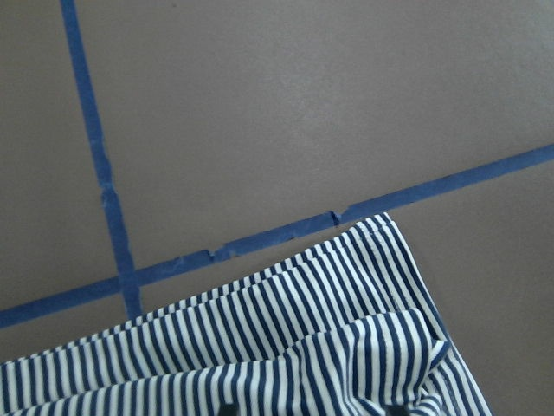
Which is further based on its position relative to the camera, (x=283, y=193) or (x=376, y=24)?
(x=376, y=24)

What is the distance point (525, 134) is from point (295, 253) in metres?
0.174

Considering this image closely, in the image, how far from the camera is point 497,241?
9.54 inches

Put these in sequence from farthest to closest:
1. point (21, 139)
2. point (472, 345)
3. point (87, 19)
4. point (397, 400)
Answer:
point (87, 19) > point (21, 139) > point (472, 345) > point (397, 400)

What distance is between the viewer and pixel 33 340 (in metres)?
0.220

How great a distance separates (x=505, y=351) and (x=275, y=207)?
6.03 inches

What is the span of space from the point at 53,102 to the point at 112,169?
67 millimetres

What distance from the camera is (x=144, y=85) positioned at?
0.273m

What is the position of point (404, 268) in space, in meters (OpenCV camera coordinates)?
(0.072, 0.035, 0.228)

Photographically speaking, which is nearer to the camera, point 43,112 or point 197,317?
point 197,317

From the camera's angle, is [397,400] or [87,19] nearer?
[397,400]

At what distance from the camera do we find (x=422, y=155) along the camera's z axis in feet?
0.852

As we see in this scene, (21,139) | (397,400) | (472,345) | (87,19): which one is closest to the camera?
(397,400)

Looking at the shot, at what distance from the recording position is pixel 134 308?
0.742 ft

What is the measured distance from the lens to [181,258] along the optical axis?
236mm

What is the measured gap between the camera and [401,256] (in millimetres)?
230

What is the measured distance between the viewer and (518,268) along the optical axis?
238mm

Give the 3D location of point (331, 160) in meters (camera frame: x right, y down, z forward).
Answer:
(0.035, -0.030, 0.258)

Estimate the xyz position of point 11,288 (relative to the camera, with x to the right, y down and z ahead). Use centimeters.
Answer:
(-15.2, 4.7, 22.8)

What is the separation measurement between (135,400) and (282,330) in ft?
0.266

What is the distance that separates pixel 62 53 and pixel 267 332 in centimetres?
23.6

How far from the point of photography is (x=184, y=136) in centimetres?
26.1

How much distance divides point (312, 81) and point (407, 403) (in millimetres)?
203
